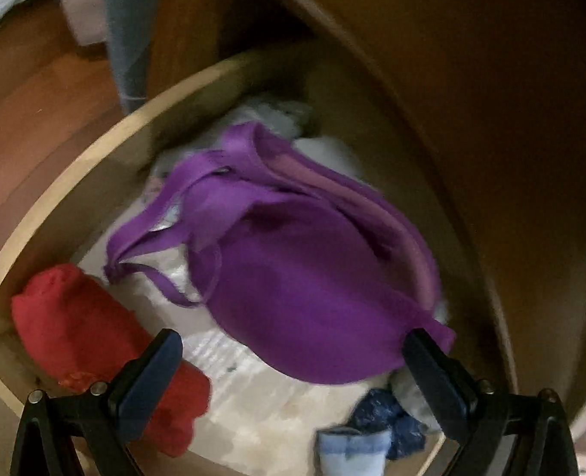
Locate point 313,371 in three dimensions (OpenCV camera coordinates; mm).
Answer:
(9, 60, 108)

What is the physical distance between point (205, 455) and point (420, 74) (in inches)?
9.71

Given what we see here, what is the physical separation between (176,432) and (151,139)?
6.07 inches

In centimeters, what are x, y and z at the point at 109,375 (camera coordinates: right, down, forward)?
(-8.2, 6.0, 8.6)

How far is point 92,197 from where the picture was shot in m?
0.099

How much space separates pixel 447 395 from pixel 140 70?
229 mm

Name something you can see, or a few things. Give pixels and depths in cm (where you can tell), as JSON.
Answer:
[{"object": "red folded garment", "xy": [80, 332], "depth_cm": 8.0}, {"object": "light blue sock", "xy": [351, 470], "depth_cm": 15.6}, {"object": "wooden drawer", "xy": [58, 186]}, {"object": "purple bra", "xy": [295, 289]}]

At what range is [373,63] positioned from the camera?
72 millimetres

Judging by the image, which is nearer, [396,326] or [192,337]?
[396,326]

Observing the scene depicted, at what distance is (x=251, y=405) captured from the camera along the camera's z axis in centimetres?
16.7

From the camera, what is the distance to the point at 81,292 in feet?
0.275

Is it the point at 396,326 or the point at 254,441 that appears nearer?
the point at 396,326

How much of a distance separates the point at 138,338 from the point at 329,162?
158 millimetres

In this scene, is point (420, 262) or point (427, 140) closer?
point (427, 140)

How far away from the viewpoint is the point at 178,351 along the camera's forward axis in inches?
3.80

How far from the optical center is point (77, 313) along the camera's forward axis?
0.080 metres

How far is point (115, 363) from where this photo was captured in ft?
0.290

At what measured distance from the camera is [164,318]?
0.487 ft
